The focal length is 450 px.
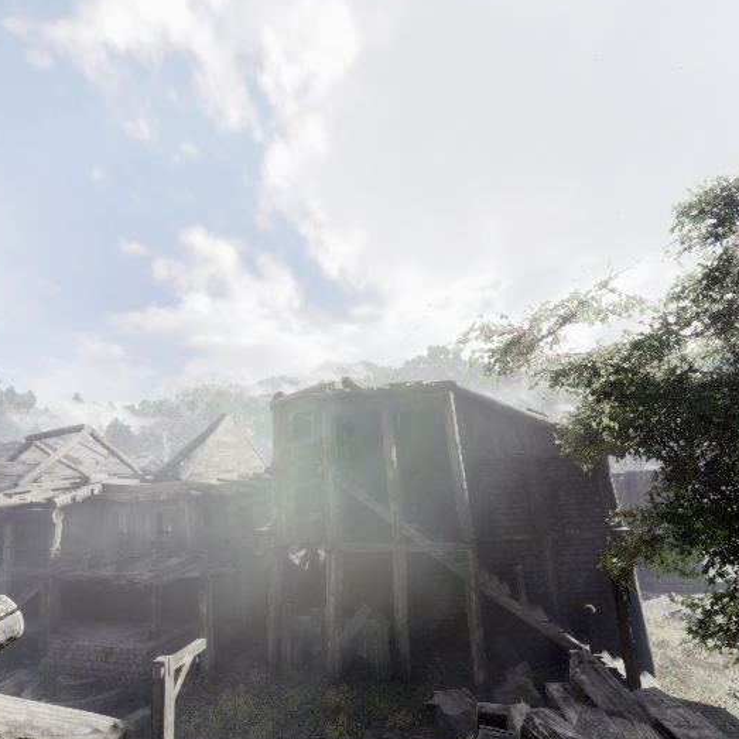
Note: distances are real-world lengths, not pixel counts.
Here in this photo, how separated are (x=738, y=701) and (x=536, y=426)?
984cm

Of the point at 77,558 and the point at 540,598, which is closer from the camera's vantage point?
the point at 540,598

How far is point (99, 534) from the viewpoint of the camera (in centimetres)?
1909

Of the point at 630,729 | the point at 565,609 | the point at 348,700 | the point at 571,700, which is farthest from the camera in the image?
the point at 565,609

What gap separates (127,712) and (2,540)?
12.4 meters

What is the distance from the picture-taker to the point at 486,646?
52.1 feet

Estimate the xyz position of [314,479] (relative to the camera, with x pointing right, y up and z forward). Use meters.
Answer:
(-2.10, -4.26, 16.57)

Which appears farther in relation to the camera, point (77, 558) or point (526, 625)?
point (77, 558)

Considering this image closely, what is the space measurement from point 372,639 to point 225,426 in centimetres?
1246

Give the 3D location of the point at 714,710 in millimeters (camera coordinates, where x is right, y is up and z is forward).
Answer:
(4323, -4341, 5743)

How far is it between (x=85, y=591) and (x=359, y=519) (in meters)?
12.6

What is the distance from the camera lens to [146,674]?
1410 cm

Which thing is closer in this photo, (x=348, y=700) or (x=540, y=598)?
(x=348, y=700)

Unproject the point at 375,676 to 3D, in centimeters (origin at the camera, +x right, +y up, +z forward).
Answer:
(15, -1026, 1446)

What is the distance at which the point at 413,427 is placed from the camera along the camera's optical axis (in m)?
18.4

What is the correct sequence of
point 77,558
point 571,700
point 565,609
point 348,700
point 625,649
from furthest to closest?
point 77,558 → point 565,609 → point 348,700 → point 625,649 → point 571,700

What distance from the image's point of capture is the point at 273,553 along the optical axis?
15.9 m

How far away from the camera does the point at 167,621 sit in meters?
17.5

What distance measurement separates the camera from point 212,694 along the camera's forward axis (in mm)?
13992

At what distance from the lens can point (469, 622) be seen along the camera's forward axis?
14.3 meters

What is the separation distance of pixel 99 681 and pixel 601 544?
1799 centimetres

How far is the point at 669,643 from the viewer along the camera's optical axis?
17.3 m

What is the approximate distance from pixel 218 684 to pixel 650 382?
15.8m
